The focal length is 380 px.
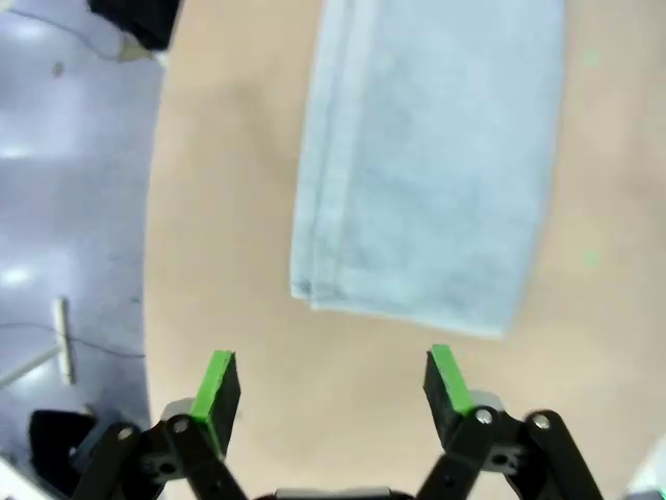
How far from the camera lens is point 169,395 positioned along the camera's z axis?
0.363 metres

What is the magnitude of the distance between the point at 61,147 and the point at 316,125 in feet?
5.169

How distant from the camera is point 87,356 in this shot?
151.3cm

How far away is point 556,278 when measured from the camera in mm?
270

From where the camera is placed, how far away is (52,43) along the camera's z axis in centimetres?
117.9

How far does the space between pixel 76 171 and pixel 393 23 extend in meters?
1.543

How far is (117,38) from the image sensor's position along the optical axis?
113.8 centimetres

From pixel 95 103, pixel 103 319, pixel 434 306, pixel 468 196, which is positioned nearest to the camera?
pixel 468 196

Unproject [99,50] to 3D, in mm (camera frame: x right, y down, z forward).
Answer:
(-942, -844, 1159)

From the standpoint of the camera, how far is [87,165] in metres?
1.281

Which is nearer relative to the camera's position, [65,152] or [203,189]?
[203,189]

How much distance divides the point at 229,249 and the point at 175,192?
0.232 ft

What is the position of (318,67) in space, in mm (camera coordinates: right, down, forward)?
(-9, -145, 261)

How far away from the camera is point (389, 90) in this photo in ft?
0.841

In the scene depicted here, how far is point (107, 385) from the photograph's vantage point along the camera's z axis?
60.54 inches

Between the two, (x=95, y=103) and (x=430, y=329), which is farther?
(x=95, y=103)

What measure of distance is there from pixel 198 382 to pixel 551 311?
33.6 cm

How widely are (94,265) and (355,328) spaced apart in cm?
148.3

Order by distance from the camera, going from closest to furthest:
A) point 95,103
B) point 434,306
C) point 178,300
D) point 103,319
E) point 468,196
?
1. point 468,196
2. point 434,306
3. point 178,300
4. point 95,103
5. point 103,319

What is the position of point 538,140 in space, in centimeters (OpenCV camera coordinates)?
(15.7, -9.0, 24.7)

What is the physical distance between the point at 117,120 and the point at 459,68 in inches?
54.93

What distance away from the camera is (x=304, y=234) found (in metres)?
0.296

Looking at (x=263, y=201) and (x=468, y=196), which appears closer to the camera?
(x=468, y=196)
